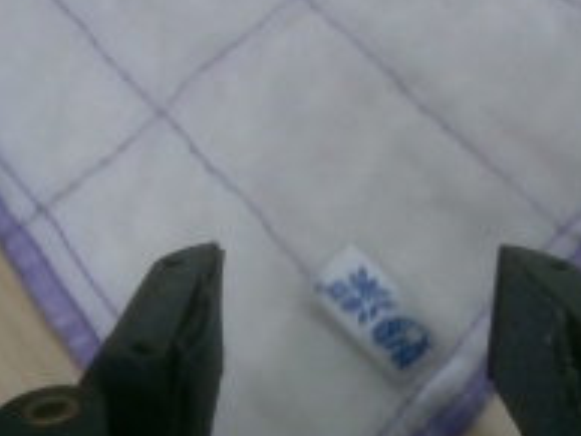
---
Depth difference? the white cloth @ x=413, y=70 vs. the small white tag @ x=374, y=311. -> 2.1 cm
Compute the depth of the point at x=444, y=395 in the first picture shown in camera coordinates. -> 12.2 cm
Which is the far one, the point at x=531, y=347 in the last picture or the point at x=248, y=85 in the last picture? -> The point at x=248, y=85 in the last picture
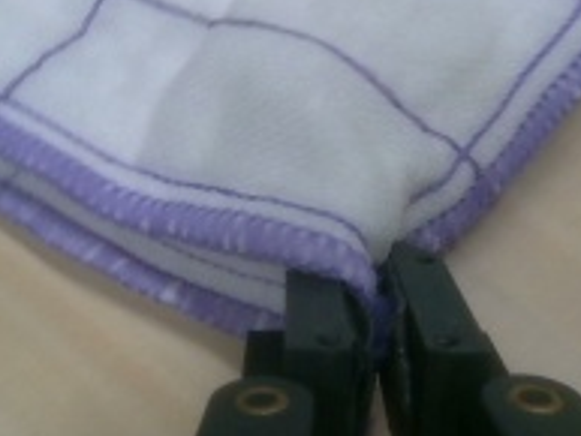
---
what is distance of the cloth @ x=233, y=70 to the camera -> 11.7 cm
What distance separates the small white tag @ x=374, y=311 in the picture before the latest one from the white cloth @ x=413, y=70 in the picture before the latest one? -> 5.8 cm
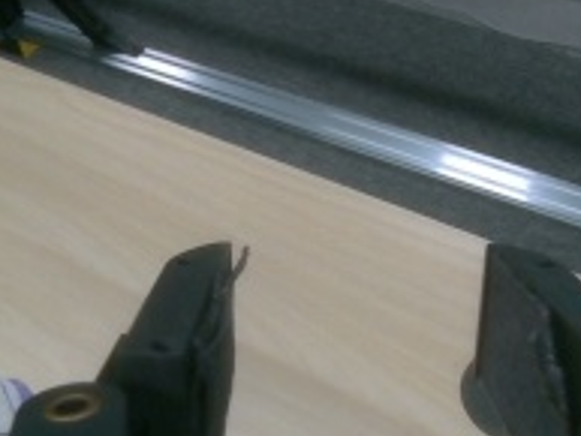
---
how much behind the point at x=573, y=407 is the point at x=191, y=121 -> 124.3 cm
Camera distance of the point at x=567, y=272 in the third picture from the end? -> 8.7 cm
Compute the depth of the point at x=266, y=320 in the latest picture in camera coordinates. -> 34.6 cm
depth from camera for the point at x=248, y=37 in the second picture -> 12.2 cm
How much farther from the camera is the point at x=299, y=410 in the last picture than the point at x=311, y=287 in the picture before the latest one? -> 22.8 cm
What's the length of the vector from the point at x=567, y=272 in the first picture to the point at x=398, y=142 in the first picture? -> 6.3 cm
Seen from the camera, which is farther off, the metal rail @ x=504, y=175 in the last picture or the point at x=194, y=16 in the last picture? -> The point at x=194, y=16 in the last picture
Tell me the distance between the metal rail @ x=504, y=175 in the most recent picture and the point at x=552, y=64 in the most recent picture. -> 34.2 cm
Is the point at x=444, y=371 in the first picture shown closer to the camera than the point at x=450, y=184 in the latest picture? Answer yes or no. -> Yes
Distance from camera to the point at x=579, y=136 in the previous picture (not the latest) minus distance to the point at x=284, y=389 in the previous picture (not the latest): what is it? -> 6.4 cm
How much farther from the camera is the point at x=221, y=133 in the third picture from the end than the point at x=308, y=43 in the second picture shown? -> 2.8 cm
